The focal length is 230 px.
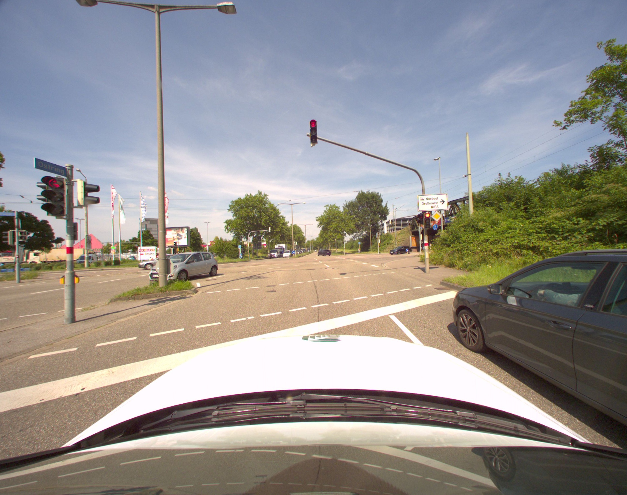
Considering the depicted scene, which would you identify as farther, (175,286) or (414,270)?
(414,270)

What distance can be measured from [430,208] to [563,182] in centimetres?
1007

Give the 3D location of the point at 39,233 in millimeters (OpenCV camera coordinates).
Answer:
(-42302, -1894, 35690)

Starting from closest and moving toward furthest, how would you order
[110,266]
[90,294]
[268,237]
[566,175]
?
[90,294], [566,175], [110,266], [268,237]

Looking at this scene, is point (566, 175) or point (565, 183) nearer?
point (565, 183)

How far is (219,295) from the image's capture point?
7701 millimetres

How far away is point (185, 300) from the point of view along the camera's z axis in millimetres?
7124

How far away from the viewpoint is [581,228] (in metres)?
8.00

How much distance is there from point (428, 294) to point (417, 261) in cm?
1348

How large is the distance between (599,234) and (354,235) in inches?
2229

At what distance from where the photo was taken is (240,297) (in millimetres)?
7326

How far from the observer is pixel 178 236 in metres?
33.6

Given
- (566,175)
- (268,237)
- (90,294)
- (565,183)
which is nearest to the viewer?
(90,294)

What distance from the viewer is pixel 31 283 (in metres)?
14.1

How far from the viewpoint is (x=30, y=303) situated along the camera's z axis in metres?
7.92

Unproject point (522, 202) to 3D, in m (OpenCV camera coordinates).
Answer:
(15.05, -3.19, 17.29)

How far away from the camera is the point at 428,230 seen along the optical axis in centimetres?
6019

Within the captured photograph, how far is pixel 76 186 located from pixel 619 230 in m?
15.6

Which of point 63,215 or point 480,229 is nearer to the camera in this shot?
point 63,215

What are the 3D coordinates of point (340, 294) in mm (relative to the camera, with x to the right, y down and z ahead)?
(722, 1532, 7510)

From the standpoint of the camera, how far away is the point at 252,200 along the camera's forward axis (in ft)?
152

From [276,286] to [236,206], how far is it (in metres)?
39.7

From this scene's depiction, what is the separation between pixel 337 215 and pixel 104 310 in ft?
174
